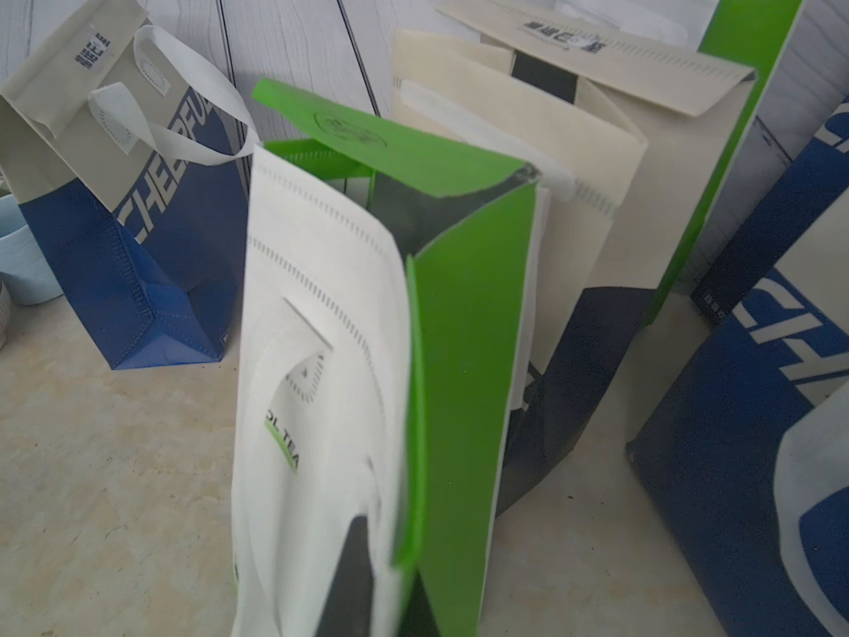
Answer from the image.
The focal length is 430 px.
- Between saying the white handle located at (113, 105) is on the photo's right and saying it is on the photo's left, which is the mistake, the second or the first?
- the first
- Suppose a robot drags the white handle located at (113, 105) a little to the right. Relative to the image, is that away from the centre or toward the centre?
- toward the centre
